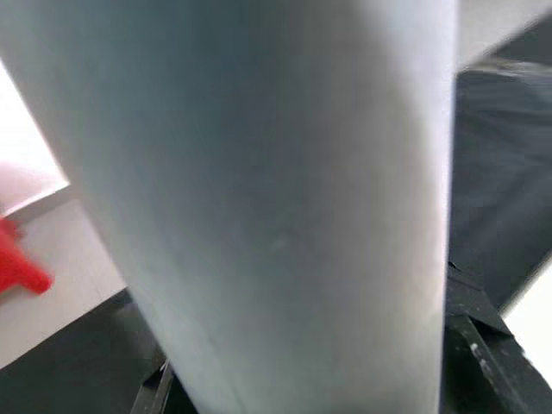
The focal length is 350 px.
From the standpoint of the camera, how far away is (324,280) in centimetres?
5.4

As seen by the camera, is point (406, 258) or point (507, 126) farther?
point (507, 126)

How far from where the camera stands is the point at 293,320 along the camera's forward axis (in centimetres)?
5.5

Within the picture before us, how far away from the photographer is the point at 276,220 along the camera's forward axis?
0.165 ft

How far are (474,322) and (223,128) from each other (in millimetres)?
58

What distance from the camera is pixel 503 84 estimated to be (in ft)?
1.28

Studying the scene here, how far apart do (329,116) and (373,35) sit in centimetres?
1.2

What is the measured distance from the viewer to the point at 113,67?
4.5cm

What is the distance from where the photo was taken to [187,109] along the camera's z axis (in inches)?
1.79

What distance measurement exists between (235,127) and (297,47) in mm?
13

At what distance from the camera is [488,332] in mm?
65

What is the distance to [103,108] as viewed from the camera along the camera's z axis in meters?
0.05

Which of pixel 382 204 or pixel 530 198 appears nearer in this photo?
pixel 382 204

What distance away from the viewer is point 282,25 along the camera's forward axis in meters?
0.04

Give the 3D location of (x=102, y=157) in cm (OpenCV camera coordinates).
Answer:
(-2.4, -0.7, 5.0)

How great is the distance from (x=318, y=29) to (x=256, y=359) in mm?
50

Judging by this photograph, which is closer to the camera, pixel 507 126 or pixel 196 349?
pixel 196 349

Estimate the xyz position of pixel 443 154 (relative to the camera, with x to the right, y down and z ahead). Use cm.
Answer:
(2.9, -0.8, 6.0)

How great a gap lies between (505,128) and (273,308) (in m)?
0.38

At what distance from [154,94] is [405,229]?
4.2cm

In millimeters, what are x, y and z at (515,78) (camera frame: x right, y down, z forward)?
(271, -142, 396)
